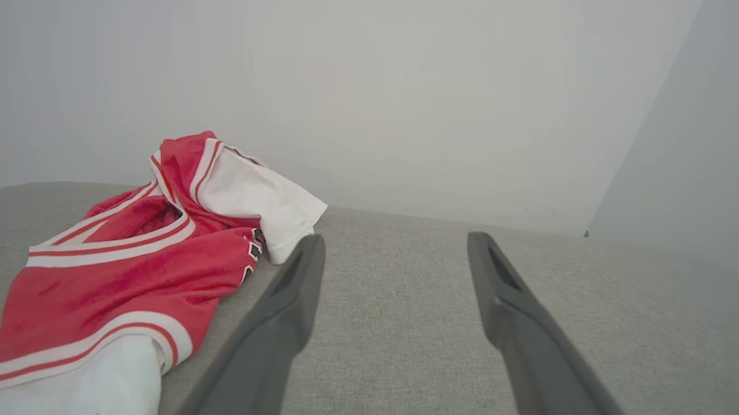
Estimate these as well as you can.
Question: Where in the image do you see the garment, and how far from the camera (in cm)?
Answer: <125, 274>, 24.9 cm

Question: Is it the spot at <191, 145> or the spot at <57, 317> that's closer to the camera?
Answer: spot at <57, 317>

